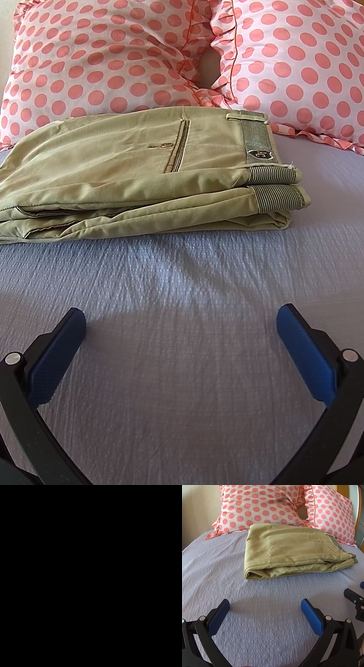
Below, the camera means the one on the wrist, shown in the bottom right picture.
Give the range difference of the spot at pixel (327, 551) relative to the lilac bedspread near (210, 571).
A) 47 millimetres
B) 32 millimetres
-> A
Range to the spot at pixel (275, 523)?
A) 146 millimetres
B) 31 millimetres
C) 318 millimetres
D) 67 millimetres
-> C
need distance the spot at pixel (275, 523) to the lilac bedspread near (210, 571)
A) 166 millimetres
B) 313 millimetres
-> B
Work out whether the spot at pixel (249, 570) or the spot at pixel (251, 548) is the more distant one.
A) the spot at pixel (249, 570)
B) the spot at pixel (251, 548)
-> B
